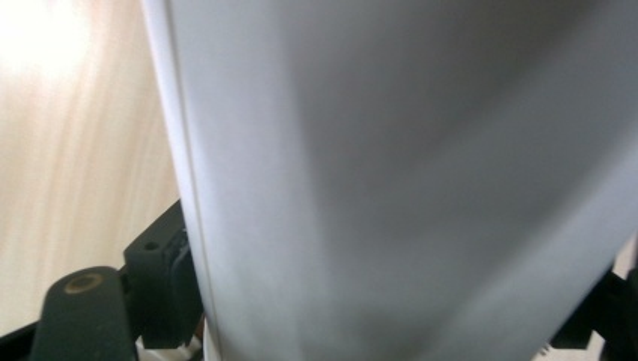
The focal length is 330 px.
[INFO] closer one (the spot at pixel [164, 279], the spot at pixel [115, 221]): the spot at pixel [164, 279]
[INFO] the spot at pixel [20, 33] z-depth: 236 mm
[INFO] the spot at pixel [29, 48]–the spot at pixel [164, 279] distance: 272 mm
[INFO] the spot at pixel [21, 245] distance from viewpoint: 232 mm
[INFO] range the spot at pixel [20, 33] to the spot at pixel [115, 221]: 155 mm
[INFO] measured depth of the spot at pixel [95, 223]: 227 mm
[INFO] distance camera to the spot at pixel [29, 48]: 235 mm
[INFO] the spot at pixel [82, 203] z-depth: 228 mm
